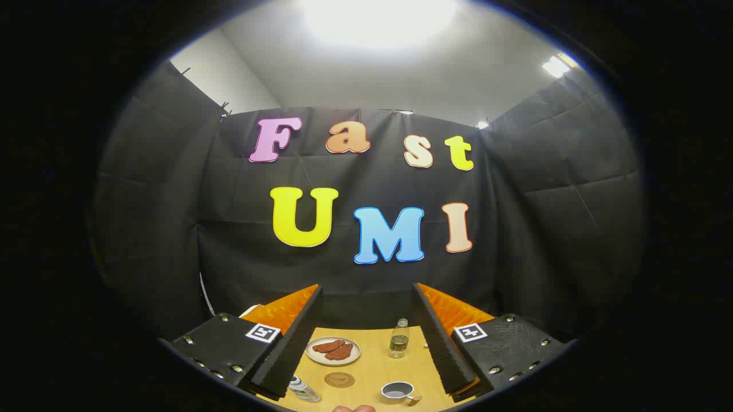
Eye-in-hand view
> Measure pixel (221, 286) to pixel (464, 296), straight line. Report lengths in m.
About 1.291 m
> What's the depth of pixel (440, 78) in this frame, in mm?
About 1448 mm
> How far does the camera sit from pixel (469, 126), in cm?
About 110.4 cm
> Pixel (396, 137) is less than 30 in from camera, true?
No
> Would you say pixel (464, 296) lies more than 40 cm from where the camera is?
Yes
